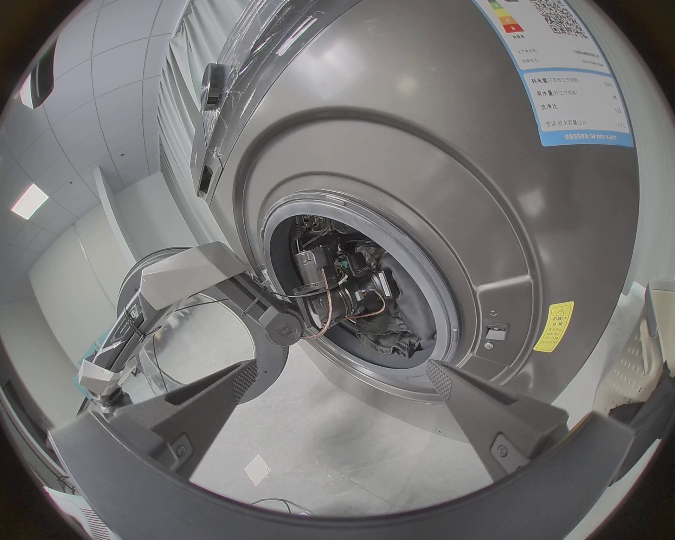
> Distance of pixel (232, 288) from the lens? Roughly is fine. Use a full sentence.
The depth of pixel (232, 288) is 224 millimeters.
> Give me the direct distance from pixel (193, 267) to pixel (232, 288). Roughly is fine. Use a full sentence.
From pixel (193, 267) to pixel (232, 288) it is 60 millimeters.
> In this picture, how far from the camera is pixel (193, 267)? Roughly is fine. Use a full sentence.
The z-distance from the camera to pixel (193, 267) is 202 millimeters.
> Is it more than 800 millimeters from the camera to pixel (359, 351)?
No
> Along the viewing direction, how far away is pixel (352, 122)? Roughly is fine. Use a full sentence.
The camera sees pixel (352, 122) at a depth of 100 millimeters.
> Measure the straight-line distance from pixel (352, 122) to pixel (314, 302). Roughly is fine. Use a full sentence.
The straight-line distance between pixel (352, 122) and pixel (314, 302) is 222 millimeters.
